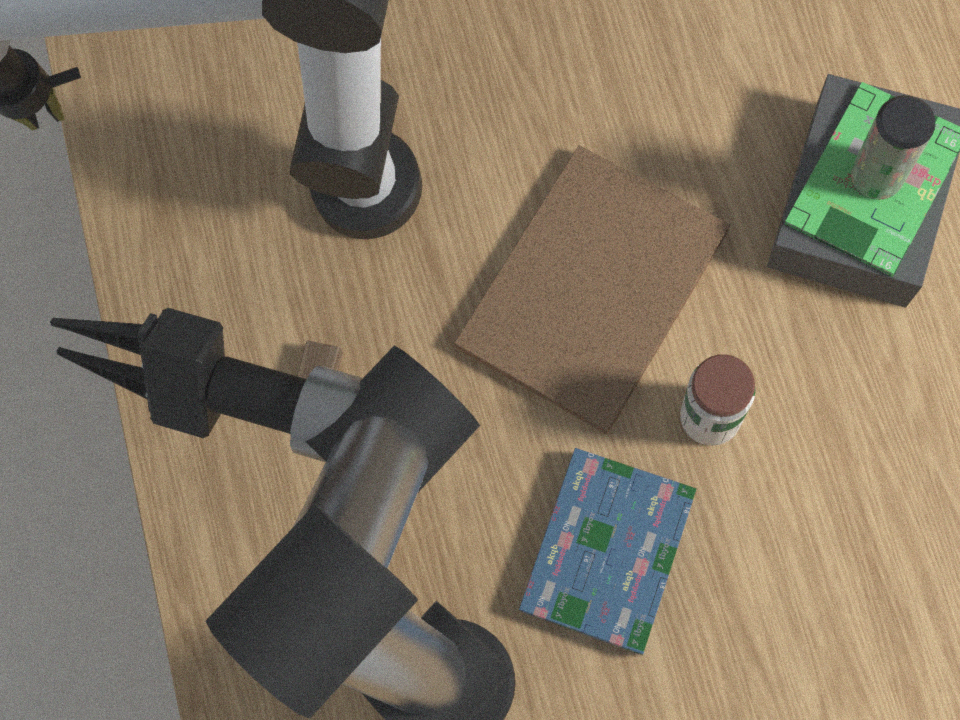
Query: Estimate the camera's range to the book at (860, 215).
Result: 132 cm
Query: Please report the distance between the lens and the jar at (717, 399).
Result: 122 cm
Query: How far from the camera would you say the spot at (271, 361) is?
Result: 142 cm
Query: Estimate the real-world distance between the book at (860, 215) and the spot at (192, 99).
Result: 75 cm
Query: Roughly how far is the box at (608, 551) from the jar at (717, 399) in the actual scene?
Result: 20 cm
Query: From this vantage point, how far off is the can at (892, 146)?
Result: 120 cm
Query: Depth reading at the box at (608, 551)?
Result: 131 cm
